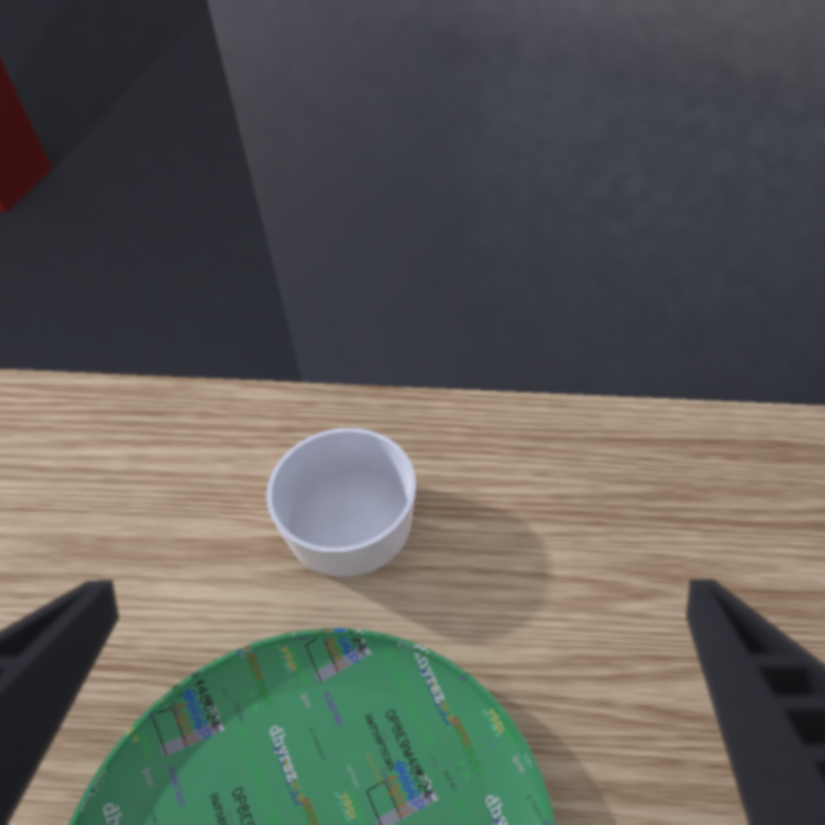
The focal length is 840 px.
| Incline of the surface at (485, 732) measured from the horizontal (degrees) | 21 |
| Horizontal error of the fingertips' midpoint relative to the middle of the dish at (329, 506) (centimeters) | 16.6 |
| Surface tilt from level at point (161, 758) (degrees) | 16 |
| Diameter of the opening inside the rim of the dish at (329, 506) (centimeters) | 6.1 |
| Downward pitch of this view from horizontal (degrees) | 51 |
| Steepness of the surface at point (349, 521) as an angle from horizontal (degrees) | 0 |
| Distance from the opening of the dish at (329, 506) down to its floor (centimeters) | 2.7 |
